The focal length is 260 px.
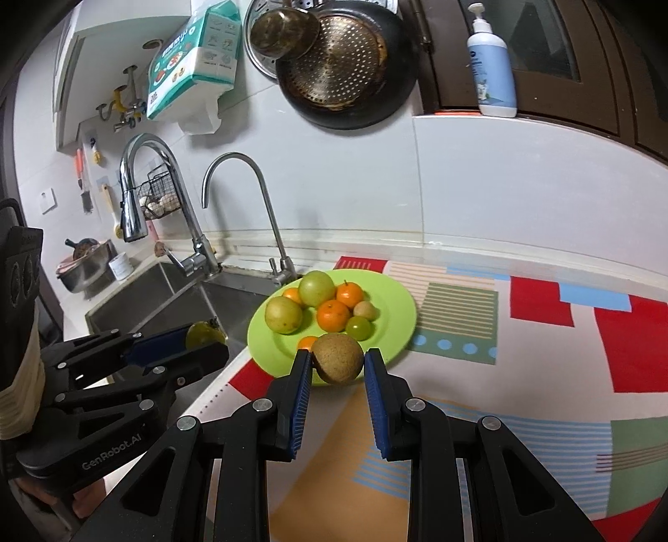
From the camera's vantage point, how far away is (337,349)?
0.117 meters

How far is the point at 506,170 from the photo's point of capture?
0.883 feet

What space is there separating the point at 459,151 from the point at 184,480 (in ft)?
1.304

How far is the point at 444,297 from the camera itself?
0.337 metres

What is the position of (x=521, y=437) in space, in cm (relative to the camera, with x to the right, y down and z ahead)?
(16.3, 13.4, 15.6)

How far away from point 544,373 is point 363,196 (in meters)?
0.366

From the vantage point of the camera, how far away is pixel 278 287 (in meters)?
0.431

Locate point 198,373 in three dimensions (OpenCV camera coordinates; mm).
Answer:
(-75, 47, 119)

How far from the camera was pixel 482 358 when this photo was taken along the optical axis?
0.242 m

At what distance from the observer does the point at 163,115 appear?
14.09 inches

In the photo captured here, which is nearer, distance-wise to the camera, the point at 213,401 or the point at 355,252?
the point at 213,401

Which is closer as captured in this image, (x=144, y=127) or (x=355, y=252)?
(x=355, y=252)

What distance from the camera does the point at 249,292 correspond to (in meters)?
0.490

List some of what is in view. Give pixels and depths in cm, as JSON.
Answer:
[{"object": "tall faucet", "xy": [133, 215], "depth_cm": 29.9}, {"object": "brown round fruit", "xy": [337, 358], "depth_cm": 11.5}, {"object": "patterned mat", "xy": [542, 333], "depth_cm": 24.1}]

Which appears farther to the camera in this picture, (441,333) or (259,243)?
(259,243)

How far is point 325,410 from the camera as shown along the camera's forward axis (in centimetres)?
23.0

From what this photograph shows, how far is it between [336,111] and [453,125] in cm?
16.3
